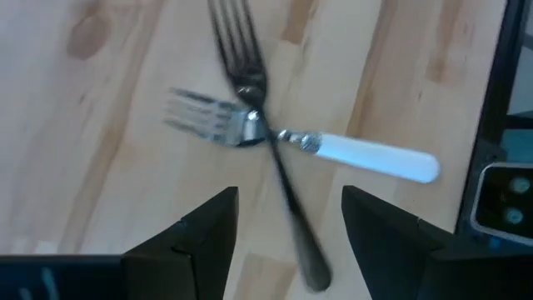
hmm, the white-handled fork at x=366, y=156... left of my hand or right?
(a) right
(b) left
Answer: a
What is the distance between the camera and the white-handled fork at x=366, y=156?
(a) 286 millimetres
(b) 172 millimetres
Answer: b
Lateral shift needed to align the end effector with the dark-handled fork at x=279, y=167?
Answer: Left 4 millimetres
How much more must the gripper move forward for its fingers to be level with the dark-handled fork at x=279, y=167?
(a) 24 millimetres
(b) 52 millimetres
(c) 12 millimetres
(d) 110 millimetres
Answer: b
